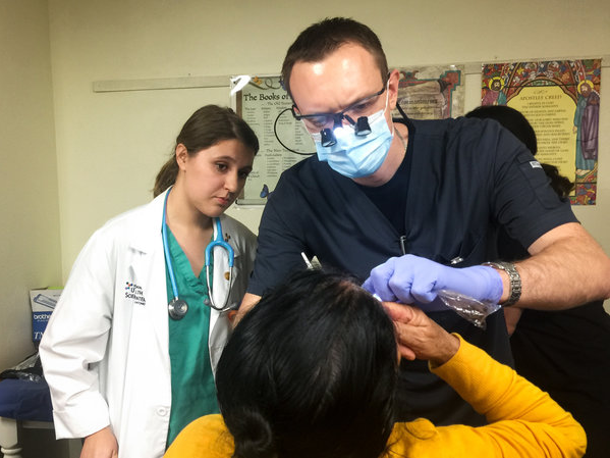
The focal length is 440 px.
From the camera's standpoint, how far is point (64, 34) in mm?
2420

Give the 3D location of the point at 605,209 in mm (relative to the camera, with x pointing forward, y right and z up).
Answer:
(2148, 1455, 94)

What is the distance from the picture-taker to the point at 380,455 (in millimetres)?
674

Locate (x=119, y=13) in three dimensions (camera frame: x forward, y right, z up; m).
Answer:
(2.37, -0.99, 1.15)

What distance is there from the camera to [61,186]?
248cm

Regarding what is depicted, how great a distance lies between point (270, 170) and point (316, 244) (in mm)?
1219

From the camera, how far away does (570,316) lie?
1.30m

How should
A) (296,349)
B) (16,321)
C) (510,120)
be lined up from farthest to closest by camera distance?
(16,321) > (510,120) > (296,349)

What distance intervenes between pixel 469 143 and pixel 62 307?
1254 mm

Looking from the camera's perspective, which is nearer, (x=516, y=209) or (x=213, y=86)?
(x=516, y=209)

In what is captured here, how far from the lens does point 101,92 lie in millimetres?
2428

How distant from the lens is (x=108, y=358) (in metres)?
1.39

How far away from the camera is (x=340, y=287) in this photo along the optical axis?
2.22ft

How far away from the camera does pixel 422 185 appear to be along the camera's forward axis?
1.15 meters

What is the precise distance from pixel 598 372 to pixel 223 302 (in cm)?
115

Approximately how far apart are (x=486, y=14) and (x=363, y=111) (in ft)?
4.86

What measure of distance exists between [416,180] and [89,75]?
2077 millimetres

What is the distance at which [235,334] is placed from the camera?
67cm

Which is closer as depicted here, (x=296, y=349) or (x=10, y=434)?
(x=296, y=349)

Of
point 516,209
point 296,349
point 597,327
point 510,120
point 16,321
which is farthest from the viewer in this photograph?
point 16,321

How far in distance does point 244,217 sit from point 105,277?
1122 mm

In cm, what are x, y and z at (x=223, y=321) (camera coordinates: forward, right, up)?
(144, -26, -30)
